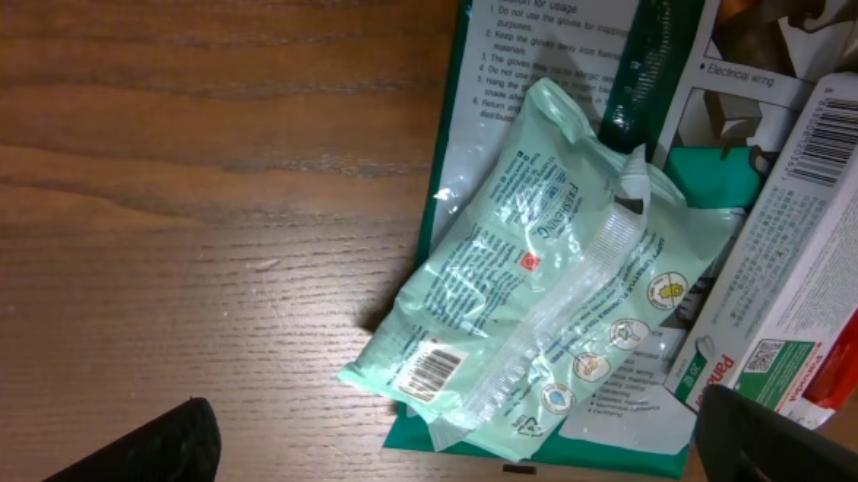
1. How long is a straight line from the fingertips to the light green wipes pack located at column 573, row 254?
0.08 m
